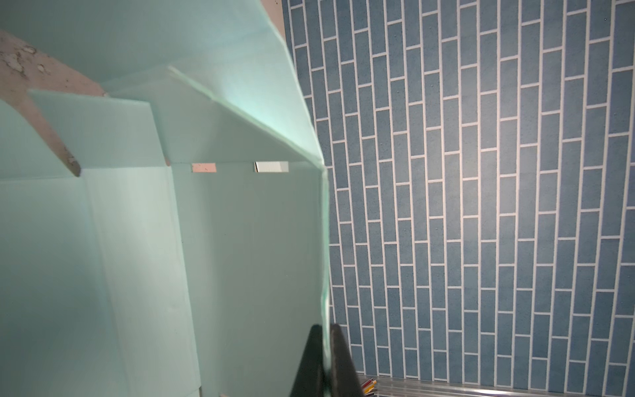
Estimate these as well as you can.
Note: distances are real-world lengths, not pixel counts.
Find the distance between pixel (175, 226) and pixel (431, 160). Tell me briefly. The estimated distance from pixel (431, 160) to pixel (175, 226) is 0.598 m.
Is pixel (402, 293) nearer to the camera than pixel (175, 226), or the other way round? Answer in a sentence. Looking at pixel (175, 226) and pixel (402, 293), the camera sits closer to pixel (175, 226).
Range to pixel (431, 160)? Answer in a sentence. The estimated depth of pixel (431, 160) from the camera is 0.588 m.
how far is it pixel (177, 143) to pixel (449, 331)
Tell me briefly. Pixel (177, 143) and pixel (449, 331) are 0.781 m apart.
